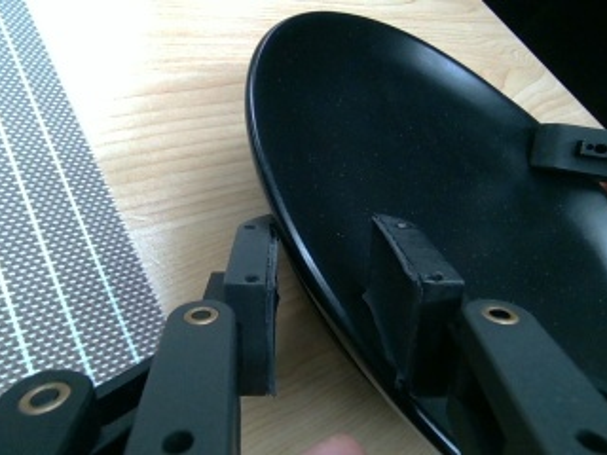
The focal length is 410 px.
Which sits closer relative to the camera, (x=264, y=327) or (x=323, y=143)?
(x=264, y=327)

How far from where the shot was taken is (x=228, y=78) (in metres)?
0.207

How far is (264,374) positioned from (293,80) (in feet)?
0.408

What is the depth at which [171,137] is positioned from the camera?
17.0 centimetres

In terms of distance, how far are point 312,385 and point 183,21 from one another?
0.626ft

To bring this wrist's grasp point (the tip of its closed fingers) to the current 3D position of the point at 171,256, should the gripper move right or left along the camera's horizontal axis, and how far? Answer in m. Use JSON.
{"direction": "left", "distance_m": 0.052}

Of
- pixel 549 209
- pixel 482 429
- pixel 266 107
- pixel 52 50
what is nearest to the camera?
pixel 482 429

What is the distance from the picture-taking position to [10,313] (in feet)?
0.363

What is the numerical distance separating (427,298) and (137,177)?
11.9cm

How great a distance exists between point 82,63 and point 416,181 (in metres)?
0.157

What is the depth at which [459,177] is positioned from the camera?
0.212 m

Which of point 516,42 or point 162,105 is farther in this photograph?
point 516,42

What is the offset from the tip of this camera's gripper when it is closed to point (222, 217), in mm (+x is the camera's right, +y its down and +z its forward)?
(-37, -12, 48)

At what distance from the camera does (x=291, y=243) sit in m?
0.092

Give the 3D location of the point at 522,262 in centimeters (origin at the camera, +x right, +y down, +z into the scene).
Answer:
(10.5, 1.7, 20.0)

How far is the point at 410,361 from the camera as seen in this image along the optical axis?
0.080m

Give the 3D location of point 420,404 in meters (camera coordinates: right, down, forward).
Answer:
(0.023, 0.035, 0.082)

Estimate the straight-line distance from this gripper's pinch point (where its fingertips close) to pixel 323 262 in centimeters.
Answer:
0.7

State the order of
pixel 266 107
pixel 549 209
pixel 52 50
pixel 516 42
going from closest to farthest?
pixel 266 107
pixel 52 50
pixel 549 209
pixel 516 42

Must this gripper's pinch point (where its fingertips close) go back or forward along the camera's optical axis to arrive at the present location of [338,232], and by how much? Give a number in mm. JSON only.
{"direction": "forward", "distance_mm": 34}

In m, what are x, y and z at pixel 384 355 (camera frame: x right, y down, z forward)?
(0.017, 0.027, 0.088)

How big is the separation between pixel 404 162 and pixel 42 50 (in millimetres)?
165

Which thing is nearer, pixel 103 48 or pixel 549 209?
pixel 103 48

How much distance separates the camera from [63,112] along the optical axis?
0.500 ft

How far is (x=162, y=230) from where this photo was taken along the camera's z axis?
0.146 meters

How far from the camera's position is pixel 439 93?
0.221 metres

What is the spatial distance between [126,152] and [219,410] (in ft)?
0.431
